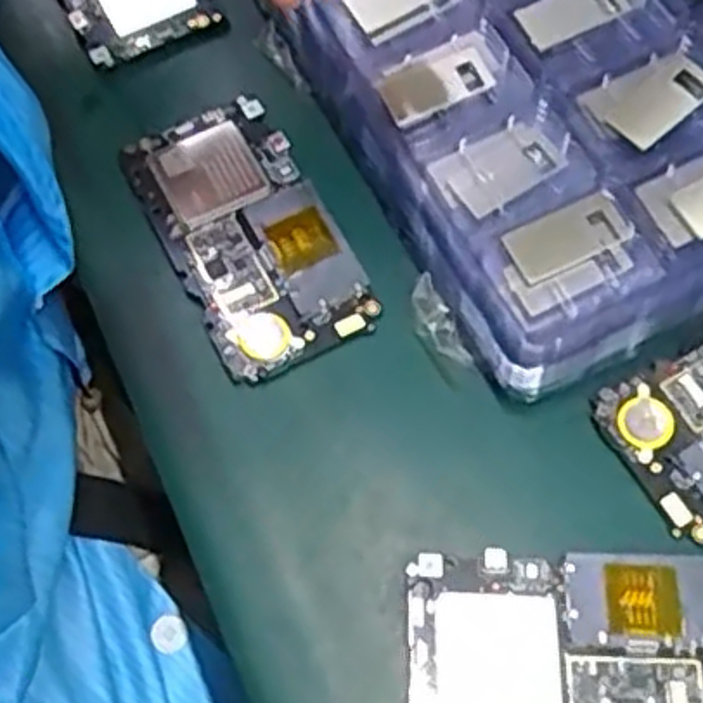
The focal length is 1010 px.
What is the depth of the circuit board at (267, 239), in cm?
41.9
